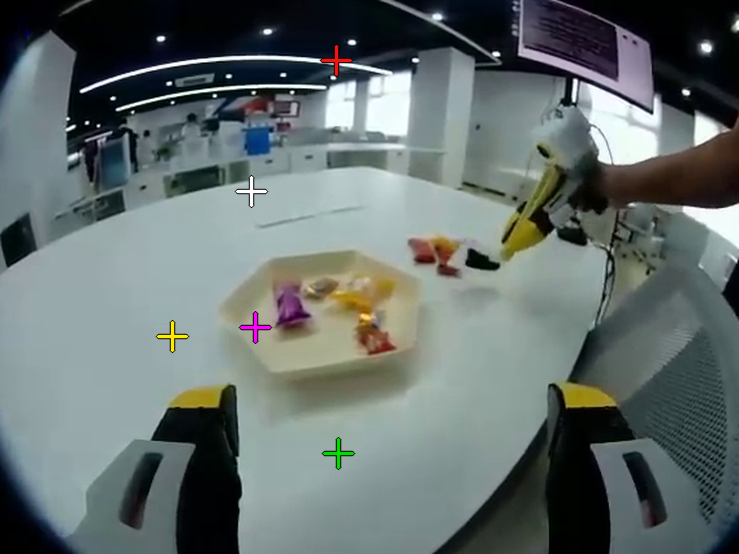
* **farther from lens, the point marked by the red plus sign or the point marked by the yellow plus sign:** the point marked by the red plus sign
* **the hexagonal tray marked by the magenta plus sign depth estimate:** 27.2 cm
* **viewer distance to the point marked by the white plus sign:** 84.9 cm
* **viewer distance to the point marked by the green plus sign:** 16.6 cm
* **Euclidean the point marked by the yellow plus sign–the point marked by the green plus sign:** 22.8 cm
